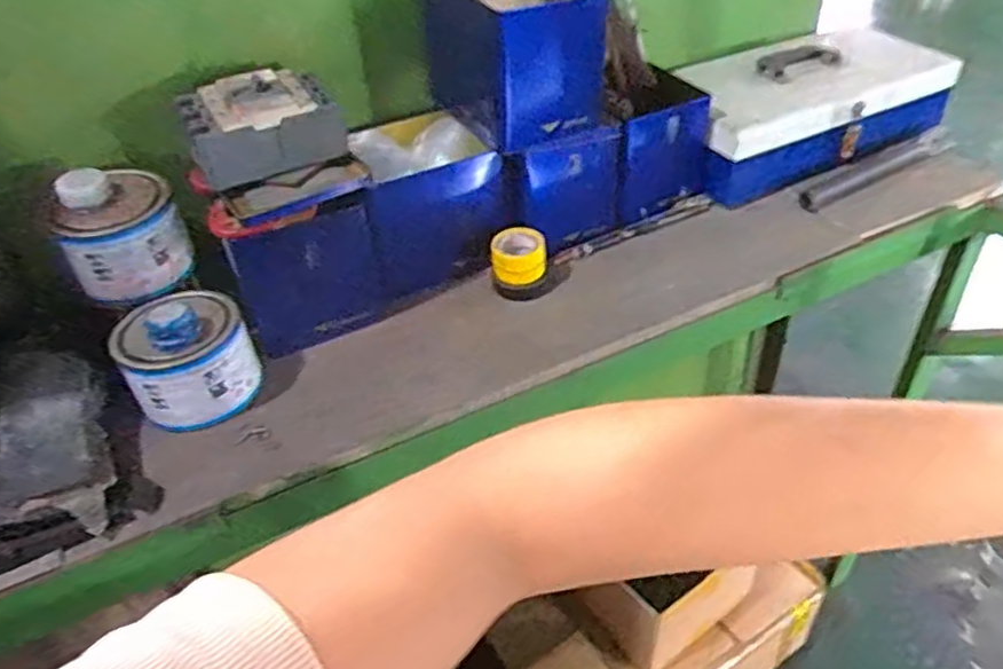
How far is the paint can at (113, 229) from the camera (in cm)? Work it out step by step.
Endpoints: (53, 237), (190, 237)
Real size ≈ 12.4 cm
Apparent size = 190 − 53 = 137 px
Focal length ≈ 750 px
Distance from the camera = focal length × real size ÷ apparent size = 750 × 12.4 ÷ 137 = 67.9 cm
